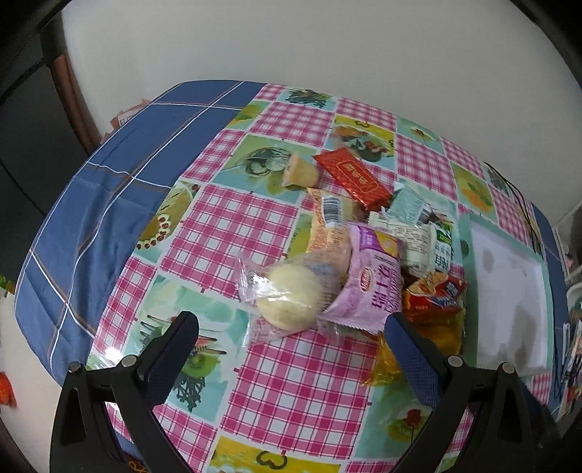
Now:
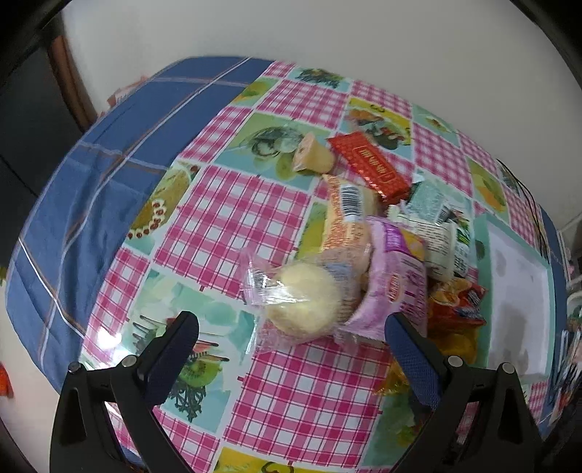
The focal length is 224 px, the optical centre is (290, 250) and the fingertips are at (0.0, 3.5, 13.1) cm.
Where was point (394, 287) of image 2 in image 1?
[366, 279]
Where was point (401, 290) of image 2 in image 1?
[373, 282]
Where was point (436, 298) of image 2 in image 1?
[412, 290]
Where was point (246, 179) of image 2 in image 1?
[241, 195]
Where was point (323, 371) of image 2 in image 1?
[311, 362]
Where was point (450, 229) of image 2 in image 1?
[430, 229]
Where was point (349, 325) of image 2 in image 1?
[327, 314]
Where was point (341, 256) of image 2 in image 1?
[323, 257]
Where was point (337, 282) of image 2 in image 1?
[318, 278]
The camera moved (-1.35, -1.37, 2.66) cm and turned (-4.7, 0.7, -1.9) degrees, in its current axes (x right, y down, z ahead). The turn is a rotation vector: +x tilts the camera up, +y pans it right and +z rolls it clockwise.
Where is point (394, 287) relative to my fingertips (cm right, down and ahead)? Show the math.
In image 1: (366, 279)
Lens distortion: too large to triangulate
Depth by eye ≈ 13.0 cm
Right of the camera ≈ 6.7 cm
Down from the camera ≈ 2.4 cm
From the fingertips = (right, down, depth) − fingertips = (6.7, 2.4, 13.0) − (0.0, 3.5, 13.1) = (6.7, -1.1, -0.1) cm
Would the fingertips close on that exact spot? no
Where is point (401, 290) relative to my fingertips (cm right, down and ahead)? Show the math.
In image 1: (373, 282)
Lens distortion: too large to triangulate
Depth by eye ≈ 12.9 cm
Right of the camera ≈ 7.1 cm
Down from the camera ≈ 2.6 cm
From the fingertips = (right, down, depth) − fingertips = (7.1, 2.6, 12.9) − (0.0, 3.5, 13.1) = (7.1, -0.9, -0.2) cm
Would the fingertips close on that exact spot? no
